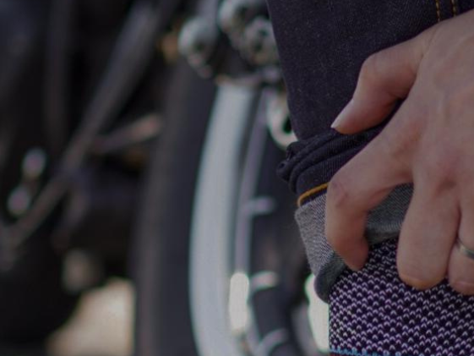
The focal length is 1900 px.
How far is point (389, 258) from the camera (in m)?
0.92
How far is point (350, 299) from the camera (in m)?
0.93
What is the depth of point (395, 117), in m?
0.86
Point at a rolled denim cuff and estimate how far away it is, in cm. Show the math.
Location: (373, 232)
Edge pixels: (307, 255), (411, 195)
Span in the image = √((411 - 307)² + (255 - 195)²) = 120 px
Real span ≈ 5.9 cm
Distance = focal length · real span / span in the image = 1900 · 5.9 / 120 = 93.4 cm
